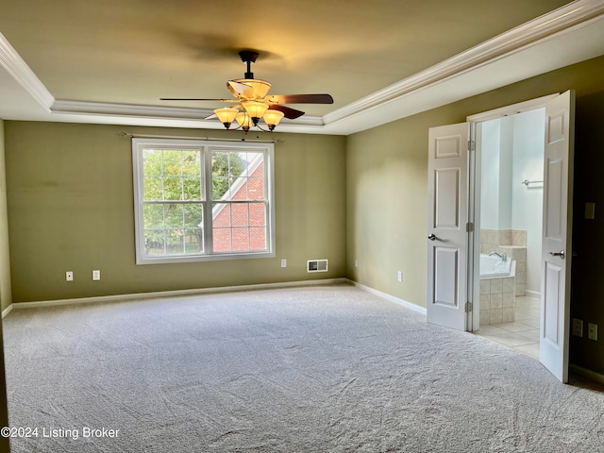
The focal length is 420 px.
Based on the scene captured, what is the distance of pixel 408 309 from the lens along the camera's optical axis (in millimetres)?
5203

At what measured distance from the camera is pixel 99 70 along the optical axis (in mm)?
3717

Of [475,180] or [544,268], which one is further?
[475,180]

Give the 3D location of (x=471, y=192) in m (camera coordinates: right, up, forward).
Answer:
(1.69, 0.34, 4.22)

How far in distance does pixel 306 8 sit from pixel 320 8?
3.4 inches

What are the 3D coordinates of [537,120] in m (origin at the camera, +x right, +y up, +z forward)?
(3.27, 1.47, 5.88)

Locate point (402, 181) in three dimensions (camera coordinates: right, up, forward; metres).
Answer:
(1.27, 0.57, 5.35)

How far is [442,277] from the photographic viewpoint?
14.7 feet

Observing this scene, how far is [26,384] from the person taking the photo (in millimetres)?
3098

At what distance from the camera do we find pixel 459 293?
4.31 m

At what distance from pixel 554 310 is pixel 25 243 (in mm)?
5806

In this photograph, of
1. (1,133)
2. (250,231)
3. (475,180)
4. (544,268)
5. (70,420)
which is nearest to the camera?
(70,420)

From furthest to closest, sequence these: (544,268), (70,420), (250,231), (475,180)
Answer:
1. (250,231)
2. (475,180)
3. (544,268)
4. (70,420)

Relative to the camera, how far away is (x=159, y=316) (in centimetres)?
489

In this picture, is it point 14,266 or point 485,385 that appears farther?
point 14,266

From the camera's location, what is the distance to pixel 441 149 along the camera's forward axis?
14.5 ft

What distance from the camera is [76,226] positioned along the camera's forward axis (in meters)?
5.52

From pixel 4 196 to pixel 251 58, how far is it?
380 centimetres

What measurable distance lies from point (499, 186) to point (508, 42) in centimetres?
357

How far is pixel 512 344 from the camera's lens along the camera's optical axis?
3949 mm

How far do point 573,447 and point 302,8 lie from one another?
115 inches

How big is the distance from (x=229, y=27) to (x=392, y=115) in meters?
2.83

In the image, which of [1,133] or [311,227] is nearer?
[1,133]
